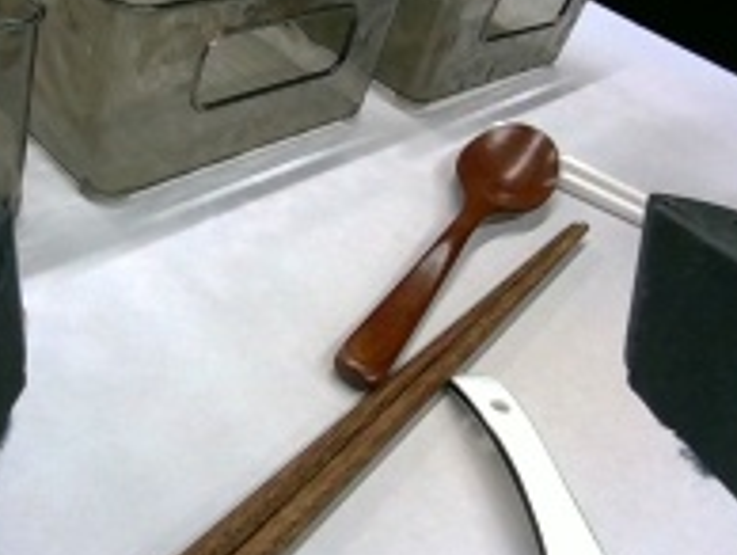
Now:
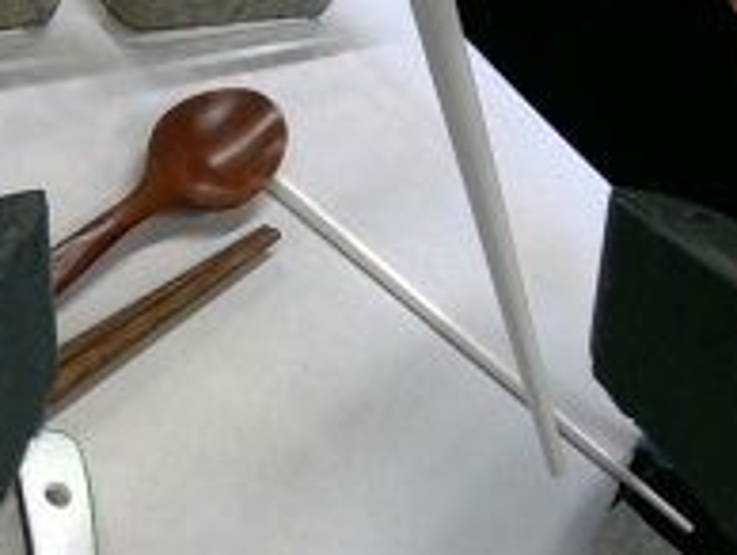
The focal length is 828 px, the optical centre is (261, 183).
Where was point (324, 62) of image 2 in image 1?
[572, 96]
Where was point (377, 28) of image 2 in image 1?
[607, 60]
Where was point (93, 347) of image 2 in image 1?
[482, 316]
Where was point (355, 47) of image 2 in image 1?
[593, 80]
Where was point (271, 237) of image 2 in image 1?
[581, 230]
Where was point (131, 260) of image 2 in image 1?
[476, 257]
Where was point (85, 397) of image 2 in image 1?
[489, 351]
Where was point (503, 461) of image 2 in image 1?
out of view
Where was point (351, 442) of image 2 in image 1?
hidden
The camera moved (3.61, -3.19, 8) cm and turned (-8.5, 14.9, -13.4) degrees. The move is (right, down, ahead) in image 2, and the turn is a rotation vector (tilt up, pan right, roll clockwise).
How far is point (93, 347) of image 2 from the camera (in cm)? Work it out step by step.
Match in image 1: (482, 316)
Lens distortion: small
Corrected for the turn = (482, 316) rotated by (8.5, -14.9, 13.4) degrees = (241, 211)
Parallax in x = 241 - 93 = 148 px
Pixels from centre = 241 - 261 = -20 px
Depth = (focal length * move right - pixels from centre * move ahead) / parallax = (828 * 3.61 - (-20) * 8) / 148 = (2989.08 - (-160)) / 148 = 3149.08 / 148 = 21.3 cm
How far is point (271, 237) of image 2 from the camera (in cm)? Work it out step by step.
Match in image 1: (581, 230)
Lens distortion: small
Corrected for the turn = (581, 230) rotated by (8.5, -14.9, 13.4) degrees = (348, 152)
Parallax in y = 152 - 237 = -85 px
Pixels from centre = 152 - 183 = -31 px
Depth = (focal length * move down - pixels from centre * move ahead) / parallax = (828 * (-3.19) - (-31) * 8) / (-85) = (-2641.32 - (-248)) / (-85) = -2393.32 / (-85) = 28.2 cm
